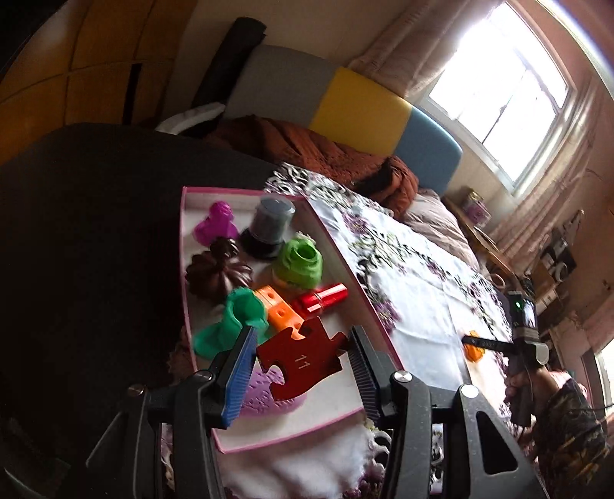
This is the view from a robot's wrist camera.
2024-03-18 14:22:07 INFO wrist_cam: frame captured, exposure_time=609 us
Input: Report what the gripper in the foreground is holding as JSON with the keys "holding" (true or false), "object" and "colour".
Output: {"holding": true, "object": "puzzle piece with a number 1", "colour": "red"}
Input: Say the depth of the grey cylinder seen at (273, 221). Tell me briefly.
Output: Roughly 0.255 m from the viewpoint.
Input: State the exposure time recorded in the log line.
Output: The recorded exposure time is 609 us.
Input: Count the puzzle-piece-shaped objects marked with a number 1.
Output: There is one puzzle-piece-shaped object marked with a number 1.
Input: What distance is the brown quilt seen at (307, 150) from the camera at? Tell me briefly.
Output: 0.723 m or so.
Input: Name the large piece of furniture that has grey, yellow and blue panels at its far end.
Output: A bed
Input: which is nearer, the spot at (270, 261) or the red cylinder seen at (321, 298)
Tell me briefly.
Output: The red cylinder seen at (321, 298), I think.
